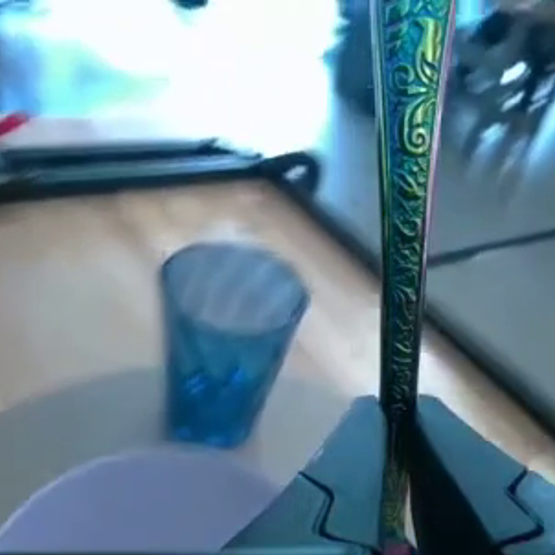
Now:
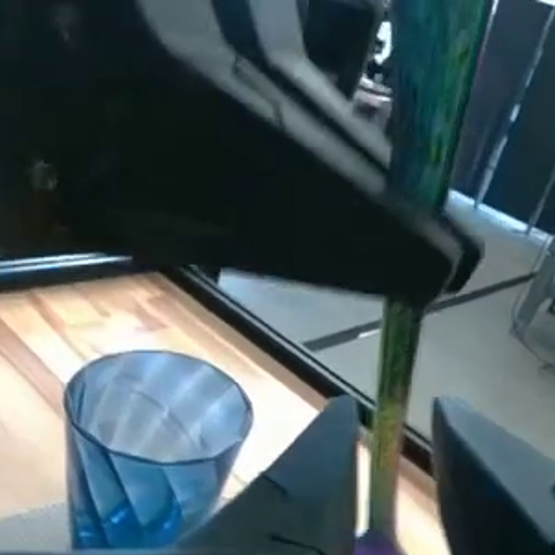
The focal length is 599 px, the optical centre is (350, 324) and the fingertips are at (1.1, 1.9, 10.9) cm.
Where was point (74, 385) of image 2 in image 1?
[168, 266]
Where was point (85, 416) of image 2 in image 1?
[177, 292]
